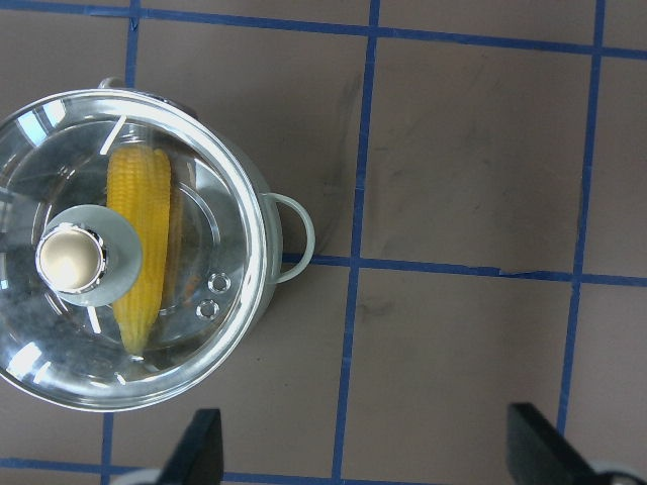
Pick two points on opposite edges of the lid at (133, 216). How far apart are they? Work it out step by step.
True size ≈ 23.2 cm
Edges: (133, 92), (133, 407)
Apparent size = 407 − 92 = 315 px
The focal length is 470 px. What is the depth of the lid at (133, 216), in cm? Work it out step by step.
Distance = focal length × true size ÷ apparent size = 470 × 23.2 ÷ 315 = 34.6 cm
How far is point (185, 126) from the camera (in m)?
0.34
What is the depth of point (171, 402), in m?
0.49
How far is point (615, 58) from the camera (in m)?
0.48
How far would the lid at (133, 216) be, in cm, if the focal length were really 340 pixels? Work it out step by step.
Distance = focal length × true size ÷ apparent size = 340 × 23.2 ÷ 315 = 25.0 cm
